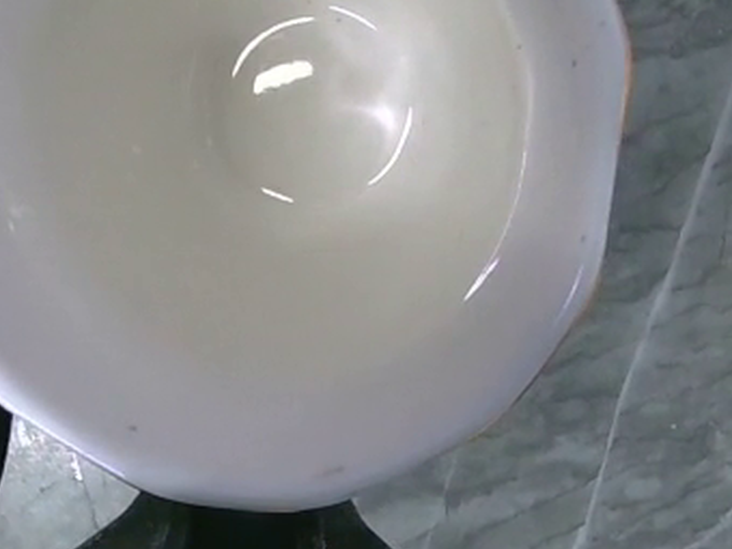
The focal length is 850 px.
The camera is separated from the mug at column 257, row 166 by 11.4 centimeters.
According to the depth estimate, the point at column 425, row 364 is 10.3 centimeters from the camera.
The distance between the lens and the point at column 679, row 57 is 20.9 centimeters.
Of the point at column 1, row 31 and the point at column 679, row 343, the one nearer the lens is the point at column 1, row 31.
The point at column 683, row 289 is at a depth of 22.0 centimeters.
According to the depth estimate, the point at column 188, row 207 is 11.2 centimeters from the camera.
